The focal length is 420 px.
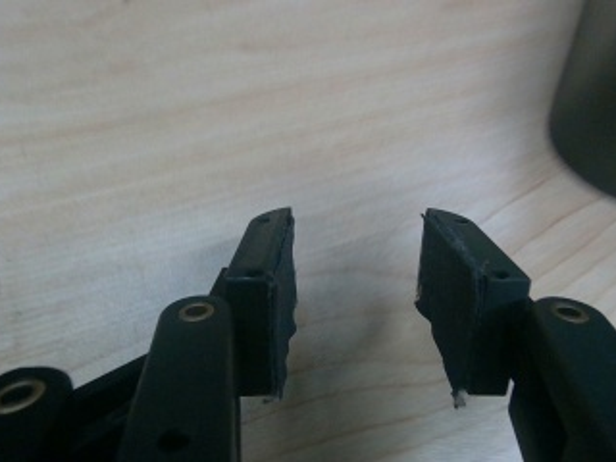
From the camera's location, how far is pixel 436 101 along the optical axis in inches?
6.12

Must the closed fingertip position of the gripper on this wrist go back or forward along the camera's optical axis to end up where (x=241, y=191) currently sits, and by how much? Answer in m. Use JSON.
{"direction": "forward", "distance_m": 0.025}

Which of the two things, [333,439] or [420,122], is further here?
[420,122]

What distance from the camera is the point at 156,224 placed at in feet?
0.43

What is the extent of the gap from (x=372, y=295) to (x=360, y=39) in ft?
0.35

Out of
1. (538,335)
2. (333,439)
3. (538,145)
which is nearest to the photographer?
(538,335)

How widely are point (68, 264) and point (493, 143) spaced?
0.14 meters

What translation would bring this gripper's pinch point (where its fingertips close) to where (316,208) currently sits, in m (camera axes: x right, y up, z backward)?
(-0.010, 0.009, -0.023)

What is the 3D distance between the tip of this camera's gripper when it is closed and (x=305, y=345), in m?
0.03

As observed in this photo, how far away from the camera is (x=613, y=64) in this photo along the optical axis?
4.71 inches

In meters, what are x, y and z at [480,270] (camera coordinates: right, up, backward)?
(0.031, -0.007, -0.073)

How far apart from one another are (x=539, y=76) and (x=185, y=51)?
5.52 inches

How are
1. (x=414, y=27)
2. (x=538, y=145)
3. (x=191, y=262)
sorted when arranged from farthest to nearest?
(x=414, y=27) → (x=538, y=145) → (x=191, y=262)

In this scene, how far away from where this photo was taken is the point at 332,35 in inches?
6.71

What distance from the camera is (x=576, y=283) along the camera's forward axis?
12.4 centimetres

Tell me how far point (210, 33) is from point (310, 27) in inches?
1.60

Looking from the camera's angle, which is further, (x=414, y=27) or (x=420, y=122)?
(x=414, y=27)

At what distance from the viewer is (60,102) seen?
0.15m

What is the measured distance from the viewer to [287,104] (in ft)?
0.50

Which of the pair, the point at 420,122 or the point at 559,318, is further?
the point at 420,122

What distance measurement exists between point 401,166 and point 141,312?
9.4cm

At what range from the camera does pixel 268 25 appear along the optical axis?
172mm

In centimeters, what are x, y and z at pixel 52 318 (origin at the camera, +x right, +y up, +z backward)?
(-7.1, -2.4, -11.8)

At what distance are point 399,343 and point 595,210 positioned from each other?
82 millimetres

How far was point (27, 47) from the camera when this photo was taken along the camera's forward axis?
0.17m

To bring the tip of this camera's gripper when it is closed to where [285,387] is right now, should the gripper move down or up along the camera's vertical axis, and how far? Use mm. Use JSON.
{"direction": "down", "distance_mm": 39}

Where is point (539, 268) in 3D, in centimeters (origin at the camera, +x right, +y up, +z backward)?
(7.1, -1.2, -12.6)
